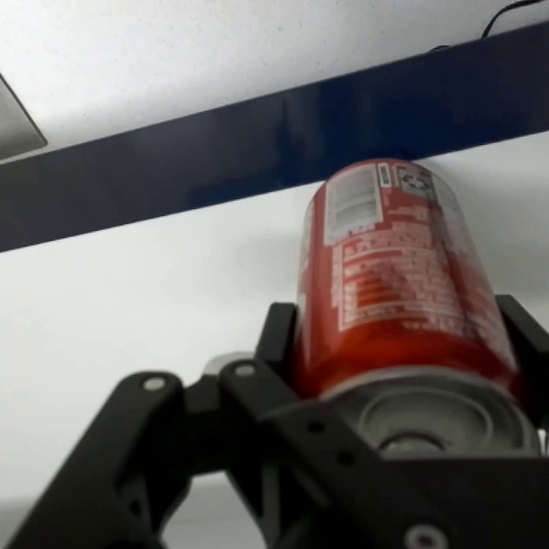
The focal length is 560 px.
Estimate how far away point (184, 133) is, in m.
0.256
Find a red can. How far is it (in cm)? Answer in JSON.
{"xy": [399, 309], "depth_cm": 13.1}
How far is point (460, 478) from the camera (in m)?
0.088
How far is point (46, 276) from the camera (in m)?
0.241
